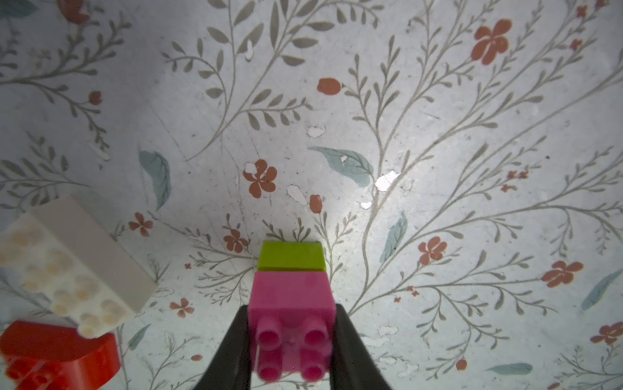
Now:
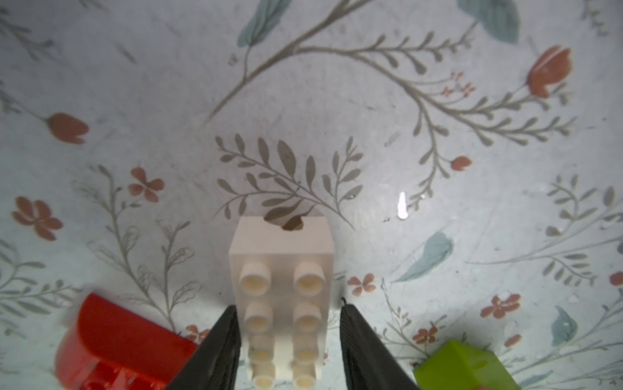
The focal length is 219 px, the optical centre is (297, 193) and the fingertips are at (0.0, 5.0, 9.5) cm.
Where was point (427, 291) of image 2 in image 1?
[188, 201]
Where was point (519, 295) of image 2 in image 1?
[262, 159]
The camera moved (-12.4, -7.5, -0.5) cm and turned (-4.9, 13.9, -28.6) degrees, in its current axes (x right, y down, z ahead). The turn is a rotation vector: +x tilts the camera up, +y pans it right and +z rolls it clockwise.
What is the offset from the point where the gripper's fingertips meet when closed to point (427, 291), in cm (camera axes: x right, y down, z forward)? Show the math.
Match in image 1: (188, 201)
Lens distortion: small
Corrected for the turn = (188, 201) rotated by (4.9, -13.9, 28.6) degrees = (128, 105)
Shift in x = 128 - 427 = -299 px
Pixels from centre = 128 - 297 = -169 px
Depth = (focal length × move right - pixels from centre × move ahead) / shift = (219 × (-12.4) - (-169) × (-0.5)) / (-299) = (-2715.6 - 84.5) / (-299) = -2800.1 / (-299) = 9.4 cm
Right of the camera ≈ 5.6 cm
Down from the camera ≈ 3.9 cm
From the fingertips = (right, down, depth) - fingertips = (5.6, 3.9, 9.4) - (0.0, 5.0, 9.5) = (5.6, -1.1, -0.1) cm
Would the fingertips close on that exact spot? no
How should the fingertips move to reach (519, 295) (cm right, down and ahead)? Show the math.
Match in image 1: (262, 159)
Lens distortion: small
Corrected for the turn = (262, 159) rotated by (4.9, -13.9, 28.6) degrees = (233, 110)
Shift in x = 233 - 519 = -286 px
Pixels from centre = 233 - 297 = -64 px
Depth = (focal length × move right - pixels from centre × move ahead) / shift = (219 × (-12.4) - (-64) × (-0.5)) / (-286) = (-2715.6 - 32) / (-286) = -2747.6 / (-286) = 9.6 cm
Right of the camera ≈ 9.8 cm
Down from the camera ≈ 4.2 cm
From the fingertips = (right, down, depth) - fingertips = (9.8, 4.2, 9.6) - (0.0, 5.0, 9.5) = (9.8, -0.8, 0.1) cm
Would the fingertips close on that exact spot? no
